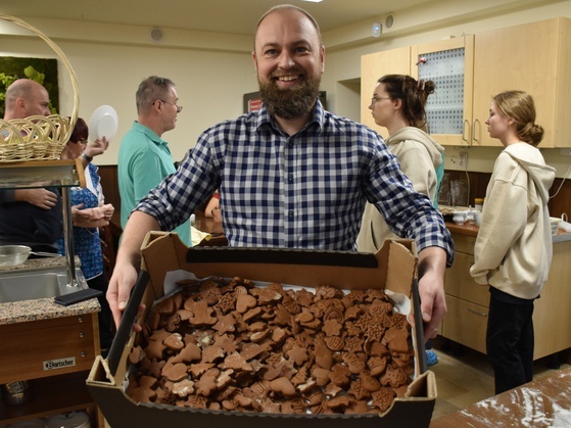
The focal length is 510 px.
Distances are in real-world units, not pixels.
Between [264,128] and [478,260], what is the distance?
167cm

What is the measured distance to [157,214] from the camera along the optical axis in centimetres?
125

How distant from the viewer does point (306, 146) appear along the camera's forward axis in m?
1.31

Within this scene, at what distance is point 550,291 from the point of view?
10.2 ft

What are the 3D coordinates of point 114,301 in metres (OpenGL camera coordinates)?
(-0.32, -0.16, -0.96)

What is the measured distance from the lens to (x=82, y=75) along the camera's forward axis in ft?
16.9

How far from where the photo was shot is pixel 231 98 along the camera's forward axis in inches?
237

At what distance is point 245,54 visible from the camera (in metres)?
5.98

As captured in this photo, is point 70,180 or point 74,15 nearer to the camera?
point 70,180

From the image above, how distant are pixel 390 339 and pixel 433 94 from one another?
331cm

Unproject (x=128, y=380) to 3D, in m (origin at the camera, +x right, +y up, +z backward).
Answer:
(-0.24, -0.26, -0.79)

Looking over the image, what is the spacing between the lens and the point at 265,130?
1.33m

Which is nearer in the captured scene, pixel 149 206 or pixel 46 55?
pixel 149 206

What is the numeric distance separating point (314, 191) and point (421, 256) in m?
0.35

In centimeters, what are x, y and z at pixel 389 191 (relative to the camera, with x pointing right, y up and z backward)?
(26, 6, -125)

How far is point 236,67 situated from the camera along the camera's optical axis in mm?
5984

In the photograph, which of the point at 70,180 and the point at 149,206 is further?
the point at 70,180

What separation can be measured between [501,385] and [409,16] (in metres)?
3.11

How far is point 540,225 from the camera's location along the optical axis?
8.10 ft

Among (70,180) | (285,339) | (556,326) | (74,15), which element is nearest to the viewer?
(285,339)

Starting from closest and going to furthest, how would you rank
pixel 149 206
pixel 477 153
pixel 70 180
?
1. pixel 149 206
2. pixel 70 180
3. pixel 477 153

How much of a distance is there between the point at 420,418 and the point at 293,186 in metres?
0.73

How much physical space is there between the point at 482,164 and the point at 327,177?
293cm
